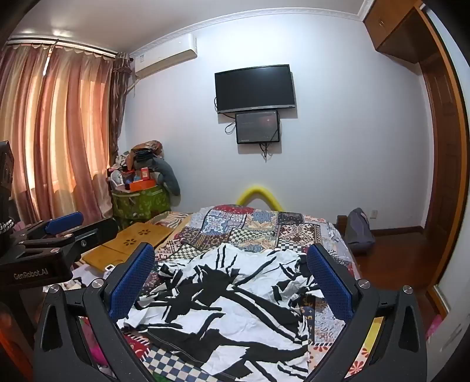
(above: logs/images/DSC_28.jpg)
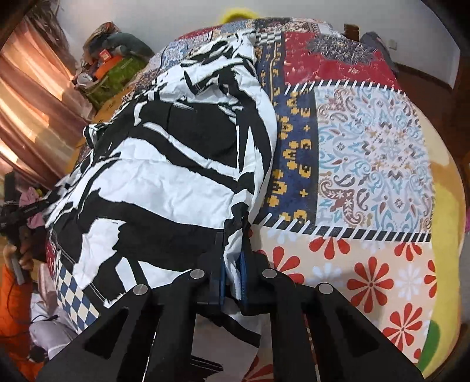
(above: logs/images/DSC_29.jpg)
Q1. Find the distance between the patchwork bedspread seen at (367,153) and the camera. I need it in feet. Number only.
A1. 0.4

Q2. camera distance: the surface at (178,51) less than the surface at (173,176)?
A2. no

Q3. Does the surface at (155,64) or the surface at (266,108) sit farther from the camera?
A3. surface at (155,64)

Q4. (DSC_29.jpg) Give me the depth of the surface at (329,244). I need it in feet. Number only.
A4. 0.4

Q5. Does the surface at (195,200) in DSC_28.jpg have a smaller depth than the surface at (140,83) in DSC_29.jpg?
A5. no

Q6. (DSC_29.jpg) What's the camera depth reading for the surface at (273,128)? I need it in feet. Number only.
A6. 0.5

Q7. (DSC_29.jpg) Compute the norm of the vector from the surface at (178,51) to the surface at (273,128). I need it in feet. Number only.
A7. 2.2

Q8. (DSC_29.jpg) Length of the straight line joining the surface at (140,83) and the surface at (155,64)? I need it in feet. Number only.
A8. 0.4

